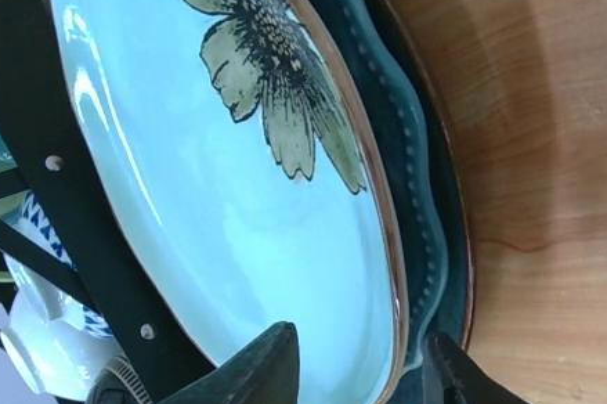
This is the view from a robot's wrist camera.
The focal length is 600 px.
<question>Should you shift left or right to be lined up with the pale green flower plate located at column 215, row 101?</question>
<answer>left</answer>
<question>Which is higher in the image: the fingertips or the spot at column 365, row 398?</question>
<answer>the fingertips</answer>
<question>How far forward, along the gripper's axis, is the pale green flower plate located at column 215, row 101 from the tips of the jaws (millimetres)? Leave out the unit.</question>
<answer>91</answer>
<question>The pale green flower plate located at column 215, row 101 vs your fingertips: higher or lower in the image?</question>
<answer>higher</answer>
